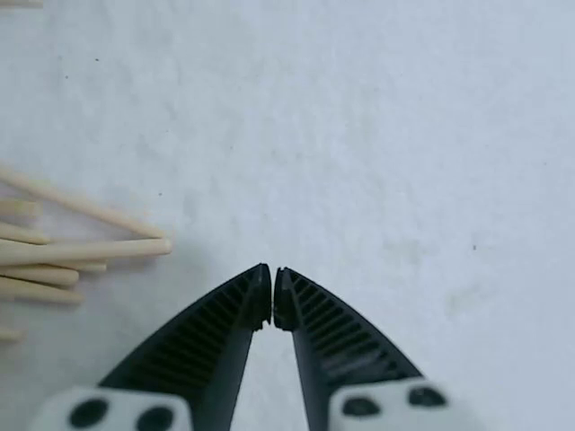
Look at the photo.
> How much more distant than the surface at (142, 388) is the surface at (530, 242), in metres? Roughly is fine. Tell me briefly.
That's about 0.16 m.
> farther from camera: the surface at (13, 193) or the surface at (501, 92)? Tell me briefly.
The surface at (501, 92) is the farther one.
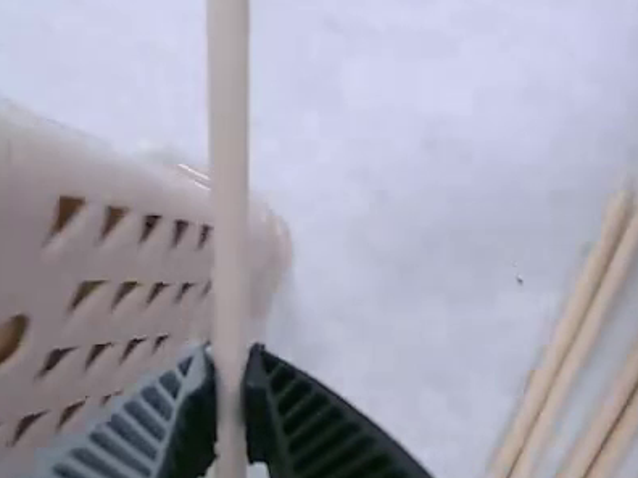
> How much more distant than the surface at (635, 267) is the surface at (136, 52), in metres? Roughly is fine. Tell me briefly.
That's about 0.05 m.
> farther from camera: the surface at (261, 322) or the surface at (131, 470)? Tell me briefly.
The surface at (261, 322) is the farther one.
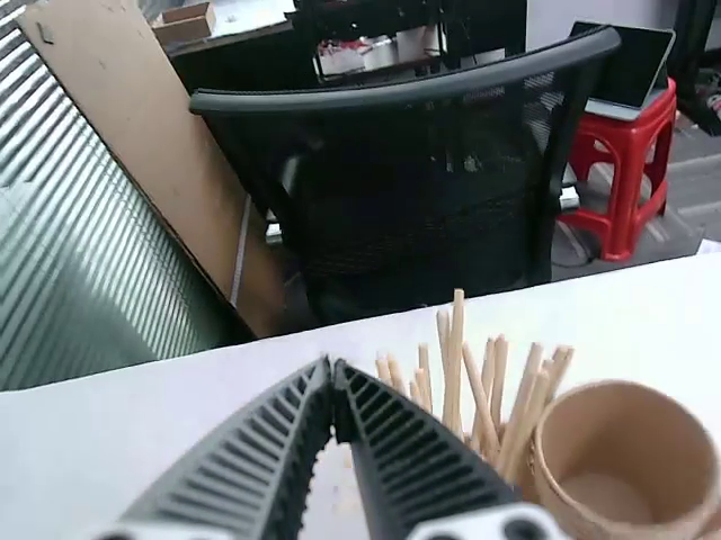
> How much more distant than the surface at (523, 192) is the surface at (708, 127), in metres? Roughly is fine. Tell me briefly.
That's about 1.18 m.
> farther from camera: the surface at (175, 393) or the surface at (624, 109)? Tell me briefly.
The surface at (624, 109) is the farther one.
